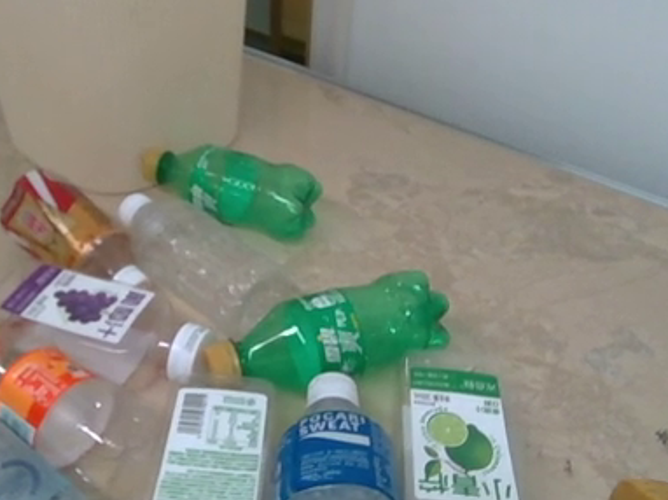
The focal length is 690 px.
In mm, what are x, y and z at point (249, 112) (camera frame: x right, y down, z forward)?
(-97, -155, 776)

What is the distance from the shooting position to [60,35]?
0.522 meters

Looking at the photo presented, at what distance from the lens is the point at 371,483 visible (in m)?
0.336

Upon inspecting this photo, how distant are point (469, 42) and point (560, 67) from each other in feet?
0.360

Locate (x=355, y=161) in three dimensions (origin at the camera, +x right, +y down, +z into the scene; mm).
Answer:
(20, -89, 703)

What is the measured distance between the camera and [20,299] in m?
0.445

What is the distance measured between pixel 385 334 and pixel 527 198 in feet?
0.946

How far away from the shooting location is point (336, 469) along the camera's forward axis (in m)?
0.336

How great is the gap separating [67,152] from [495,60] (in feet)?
1.608

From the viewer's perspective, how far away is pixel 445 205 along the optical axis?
64.8 centimetres

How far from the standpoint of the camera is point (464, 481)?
36.4 cm

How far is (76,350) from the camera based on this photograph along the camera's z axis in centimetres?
42.6

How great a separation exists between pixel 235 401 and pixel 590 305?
30.0 cm

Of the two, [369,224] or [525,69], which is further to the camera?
[525,69]

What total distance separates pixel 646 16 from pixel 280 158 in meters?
0.373

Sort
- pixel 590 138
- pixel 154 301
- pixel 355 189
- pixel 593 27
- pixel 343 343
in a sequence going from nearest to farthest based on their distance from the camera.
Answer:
pixel 343 343 < pixel 154 301 < pixel 355 189 < pixel 593 27 < pixel 590 138

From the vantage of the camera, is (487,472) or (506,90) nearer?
(487,472)

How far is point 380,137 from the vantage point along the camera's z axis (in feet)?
2.452

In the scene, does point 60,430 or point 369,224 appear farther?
point 369,224

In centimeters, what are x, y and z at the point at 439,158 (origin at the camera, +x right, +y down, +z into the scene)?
(10.5, -9.3, 72.0)

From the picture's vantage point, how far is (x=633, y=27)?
708 millimetres

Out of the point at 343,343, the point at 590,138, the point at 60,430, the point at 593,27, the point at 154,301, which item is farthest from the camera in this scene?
the point at 590,138

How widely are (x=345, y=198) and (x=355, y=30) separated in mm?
361
